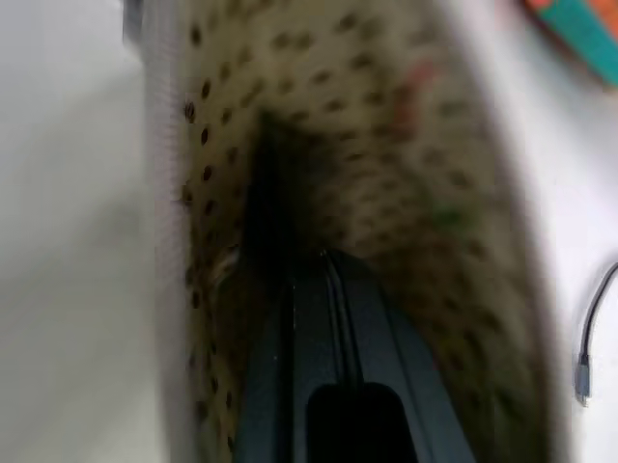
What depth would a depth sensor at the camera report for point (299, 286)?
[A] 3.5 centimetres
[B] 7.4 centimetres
[B]
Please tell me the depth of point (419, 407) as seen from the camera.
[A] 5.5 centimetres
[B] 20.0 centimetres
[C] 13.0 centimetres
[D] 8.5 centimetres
[A]
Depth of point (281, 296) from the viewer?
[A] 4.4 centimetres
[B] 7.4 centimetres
[B]
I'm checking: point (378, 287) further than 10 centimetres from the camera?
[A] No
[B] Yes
[A]
